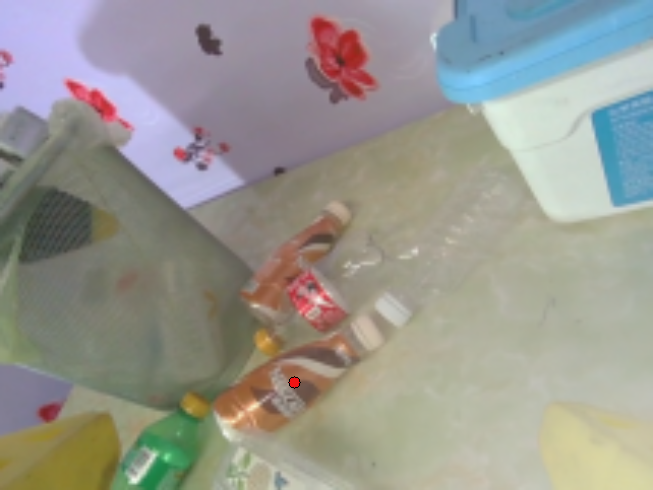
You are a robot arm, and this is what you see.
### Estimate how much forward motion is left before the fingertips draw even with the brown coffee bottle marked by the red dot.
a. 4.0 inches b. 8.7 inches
b

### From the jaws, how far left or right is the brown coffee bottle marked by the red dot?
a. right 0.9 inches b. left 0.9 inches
b

